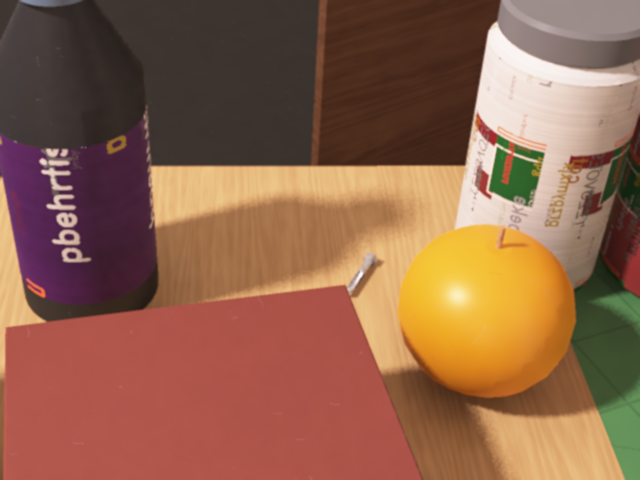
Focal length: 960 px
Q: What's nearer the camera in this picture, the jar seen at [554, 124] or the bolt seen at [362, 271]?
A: The jar
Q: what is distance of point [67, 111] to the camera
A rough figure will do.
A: 36 centimeters
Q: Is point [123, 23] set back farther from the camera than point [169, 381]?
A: Yes
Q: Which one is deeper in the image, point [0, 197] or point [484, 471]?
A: Point [0, 197]
